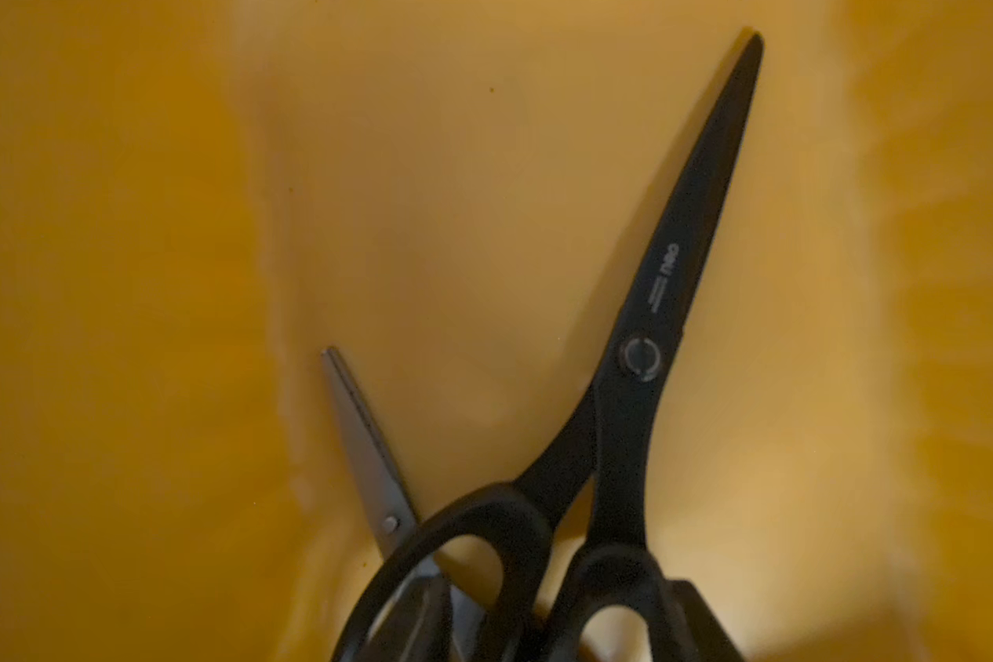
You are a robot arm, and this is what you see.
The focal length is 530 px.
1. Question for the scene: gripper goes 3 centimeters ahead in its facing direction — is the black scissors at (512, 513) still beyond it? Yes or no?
no
